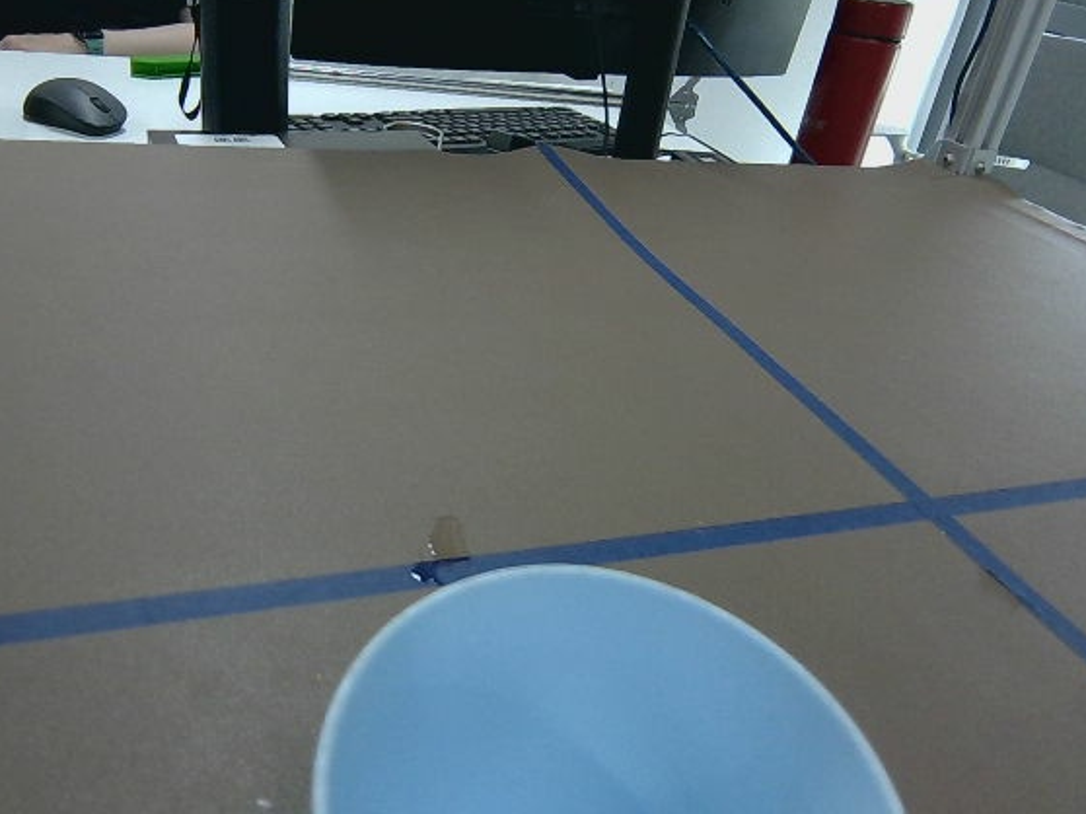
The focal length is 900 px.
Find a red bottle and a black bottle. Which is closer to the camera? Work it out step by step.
Red bottle: at (851, 73), depth ≈ 77.6 cm
Black bottle: at (244, 24), depth ≈ 68.9 cm
Compare the depths: 68.9 < 77.6
Closer: black bottle
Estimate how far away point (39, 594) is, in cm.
23.5
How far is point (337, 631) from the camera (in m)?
0.238
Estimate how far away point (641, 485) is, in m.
0.313
